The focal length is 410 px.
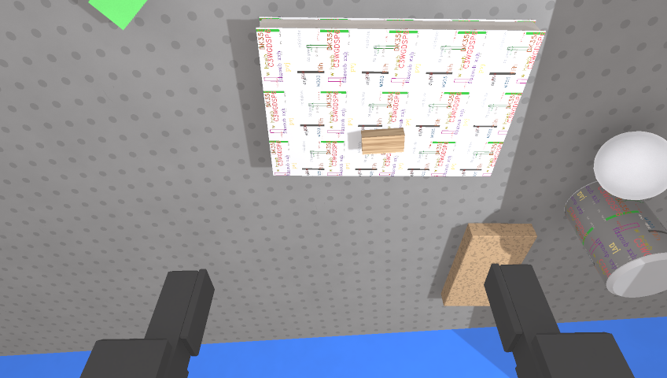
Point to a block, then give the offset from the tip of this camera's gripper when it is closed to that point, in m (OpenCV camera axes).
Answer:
[382,141], offset (0.040, -0.073, 0.235)

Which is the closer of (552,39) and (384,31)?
(384,31)

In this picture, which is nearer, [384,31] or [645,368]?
[384,31]

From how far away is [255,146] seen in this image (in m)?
0.419

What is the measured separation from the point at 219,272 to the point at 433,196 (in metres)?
0.312

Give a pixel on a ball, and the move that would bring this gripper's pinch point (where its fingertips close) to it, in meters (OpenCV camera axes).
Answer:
(632, 165), offset (0.268, -0.051, 0.233)

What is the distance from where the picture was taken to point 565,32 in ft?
1.113

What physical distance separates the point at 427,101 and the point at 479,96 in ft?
0.147

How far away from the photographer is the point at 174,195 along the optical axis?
46.6 cm

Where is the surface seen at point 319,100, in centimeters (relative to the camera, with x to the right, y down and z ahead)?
(-1.2, -7.7, 35.6)

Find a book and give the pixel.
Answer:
(392,87)

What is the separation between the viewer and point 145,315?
25.68 inches

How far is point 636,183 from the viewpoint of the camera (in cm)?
37.4

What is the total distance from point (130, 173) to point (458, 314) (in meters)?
0.526

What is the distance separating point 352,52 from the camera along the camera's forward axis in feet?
1.069

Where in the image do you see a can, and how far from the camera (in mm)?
[620,240], 402 mm

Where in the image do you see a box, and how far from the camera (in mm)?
(480, 257), 519 mm

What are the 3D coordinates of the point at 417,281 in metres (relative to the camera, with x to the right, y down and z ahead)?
(0.122, 0.134, 0.595)

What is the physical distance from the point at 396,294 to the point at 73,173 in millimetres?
452

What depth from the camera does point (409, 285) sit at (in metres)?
0.601

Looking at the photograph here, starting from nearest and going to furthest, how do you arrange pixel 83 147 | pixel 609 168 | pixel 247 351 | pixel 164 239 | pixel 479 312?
1. pixel 609 168
2. pixel 83 147
3. pixel 164 239
4. pixel 479 312
5. pixel 247 351

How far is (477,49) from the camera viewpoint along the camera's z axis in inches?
12.81
